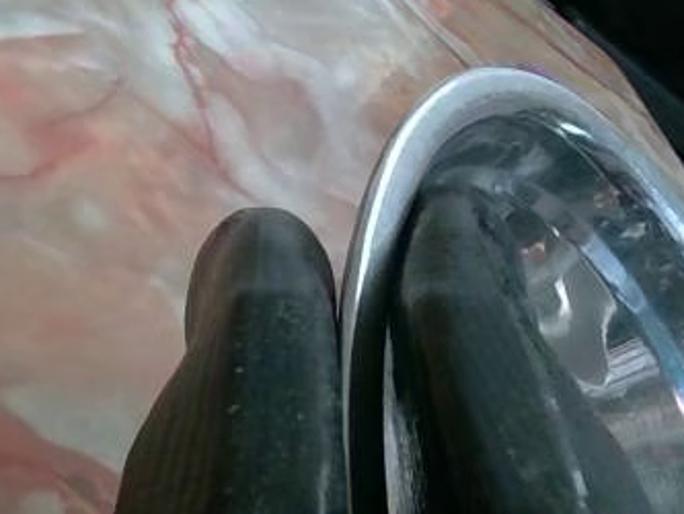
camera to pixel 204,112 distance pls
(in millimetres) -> 310 mm.
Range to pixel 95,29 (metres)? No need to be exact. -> 0.30 m.
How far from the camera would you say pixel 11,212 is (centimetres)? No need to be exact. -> 22 cm.
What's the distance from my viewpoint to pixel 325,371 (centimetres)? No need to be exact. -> 7 cm.
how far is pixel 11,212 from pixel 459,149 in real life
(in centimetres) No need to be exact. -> 14 cm.
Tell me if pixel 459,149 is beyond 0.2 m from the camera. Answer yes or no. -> No.
